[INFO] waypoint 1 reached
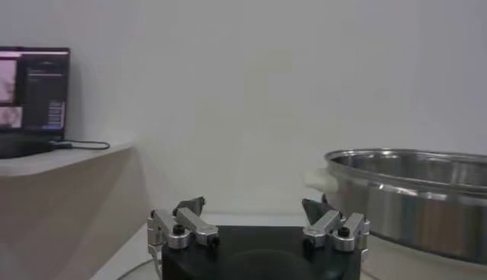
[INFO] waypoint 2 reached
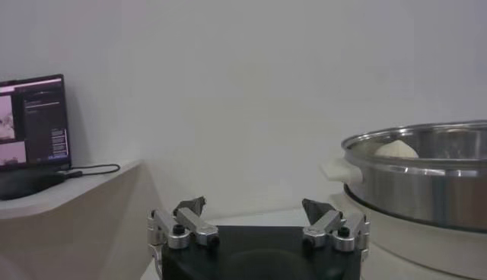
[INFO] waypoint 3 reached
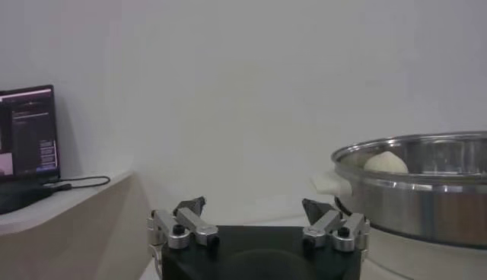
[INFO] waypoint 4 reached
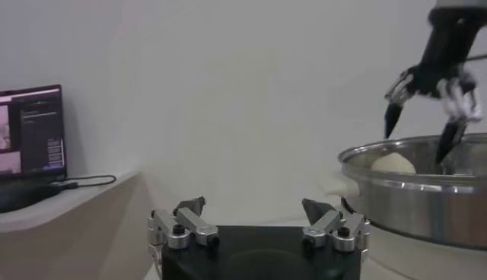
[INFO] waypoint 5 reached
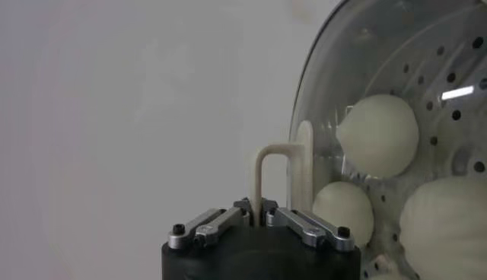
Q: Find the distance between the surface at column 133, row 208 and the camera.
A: 48.5 cm
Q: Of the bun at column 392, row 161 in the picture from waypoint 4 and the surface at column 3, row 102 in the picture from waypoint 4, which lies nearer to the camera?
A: the bun at column 392, row 161 in the picture from waypoint 4
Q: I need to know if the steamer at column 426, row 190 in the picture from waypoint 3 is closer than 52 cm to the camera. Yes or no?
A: yes
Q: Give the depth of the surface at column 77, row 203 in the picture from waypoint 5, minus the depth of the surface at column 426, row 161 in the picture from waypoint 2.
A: 22.3 cm
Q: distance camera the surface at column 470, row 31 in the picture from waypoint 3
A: 63.4 cm
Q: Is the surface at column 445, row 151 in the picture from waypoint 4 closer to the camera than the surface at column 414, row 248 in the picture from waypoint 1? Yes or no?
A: no
